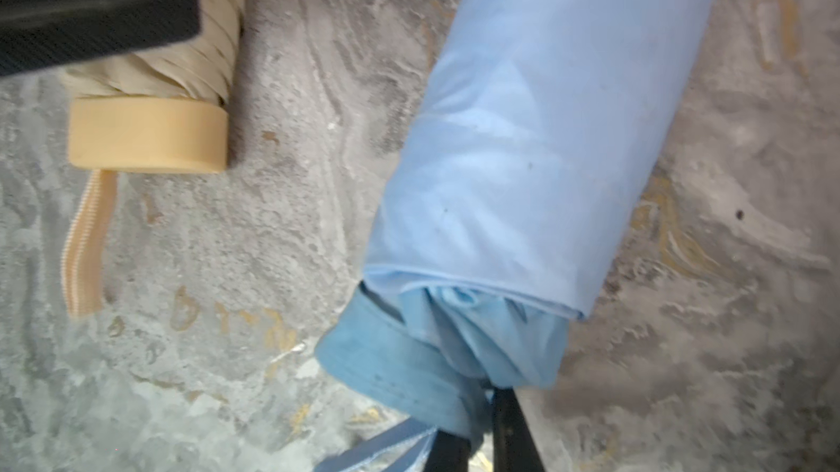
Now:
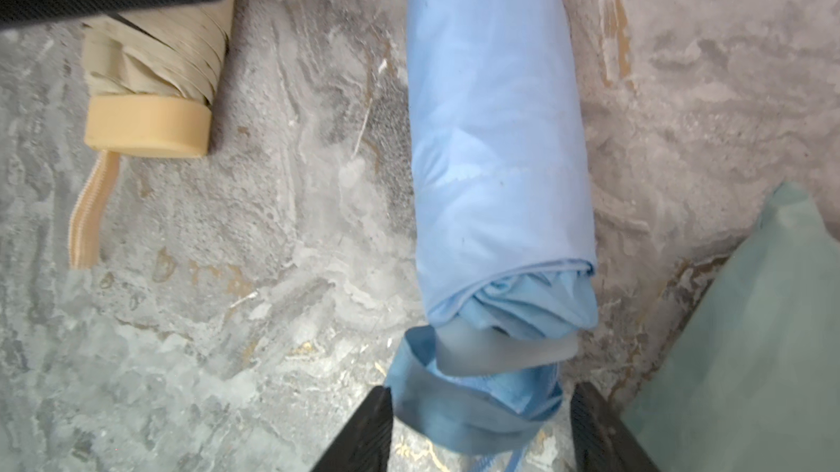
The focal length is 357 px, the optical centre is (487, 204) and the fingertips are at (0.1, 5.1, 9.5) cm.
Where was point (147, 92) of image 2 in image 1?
[143, 94]
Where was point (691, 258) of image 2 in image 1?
out of view
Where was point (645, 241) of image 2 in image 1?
[826, 283]
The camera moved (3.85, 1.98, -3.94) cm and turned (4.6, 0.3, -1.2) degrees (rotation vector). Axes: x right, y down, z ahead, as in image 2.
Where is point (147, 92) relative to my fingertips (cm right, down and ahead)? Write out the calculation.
Match in image 1: (143, 94)
Lens distortion: small, but non-square pixels can throw off triangulation
Estimated depth: about 16.3 cm
Right of the camera: about -15.6 cm
Down from the camera: about -4.8 cm
Offset = (right, down, depth) - fingertips = (-15.6, -4.8, 16.3) - (0.1, 5.1, 9.5) = (-15.7, -9.9, 6.8) cm
Between the fingers? no
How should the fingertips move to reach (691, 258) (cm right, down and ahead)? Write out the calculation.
Match in image 1: out of view, so can't triangulate
Estimated depth: about 14.5 cm
Right of the camera = (x - centre x) * depth / focal length = (691 - 487) * 14.5 / 357 = 8.3 cm
Down from the camera = (y - centre y) * depth / focal length = (258 - 204) * 14.5 / 357 = 2.2 cm
Offset = (right, down, depth) - fingertips = (8.3, 2.2, 14.5) - (0.1, 5.1, 9.5) = (8.2, -2.9, 5.0) cm
Between the fingers? no
